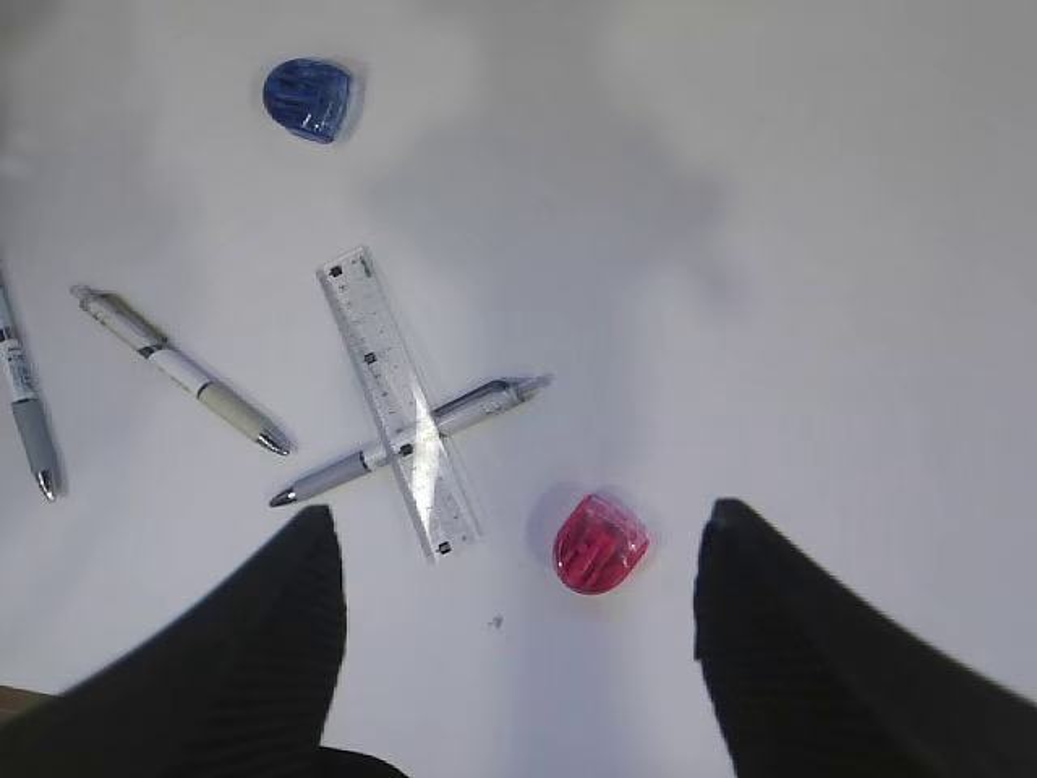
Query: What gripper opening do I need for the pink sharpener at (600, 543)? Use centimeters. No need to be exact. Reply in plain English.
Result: The pink sharpener at (600, 543) is approximately 4 centimetres in width.
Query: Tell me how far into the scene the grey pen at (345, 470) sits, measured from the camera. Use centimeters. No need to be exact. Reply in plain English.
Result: The camera's distance to the grey pen at (345, 470) comes out to 39 centimetres.
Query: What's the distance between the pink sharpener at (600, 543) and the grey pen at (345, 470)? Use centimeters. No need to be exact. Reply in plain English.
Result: The vector from the pink sharpener at (600, 543) to the grey pen at (345, 470) has a length of 13 centimetres.
